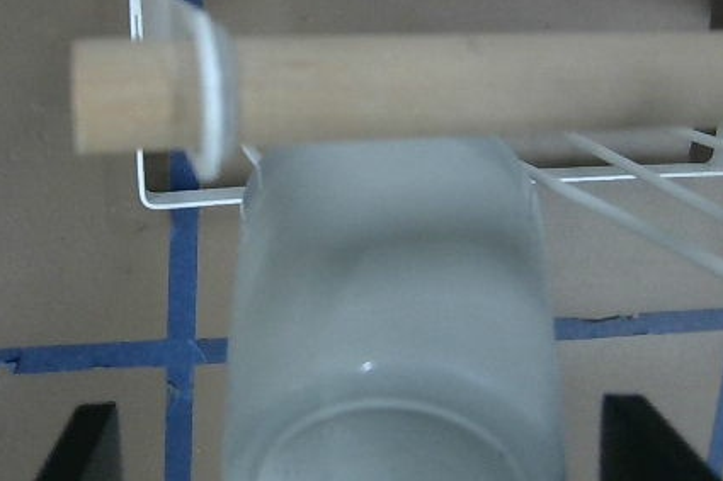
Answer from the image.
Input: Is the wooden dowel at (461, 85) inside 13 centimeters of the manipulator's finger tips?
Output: Yep
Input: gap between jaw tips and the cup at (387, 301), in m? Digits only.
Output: 0.043
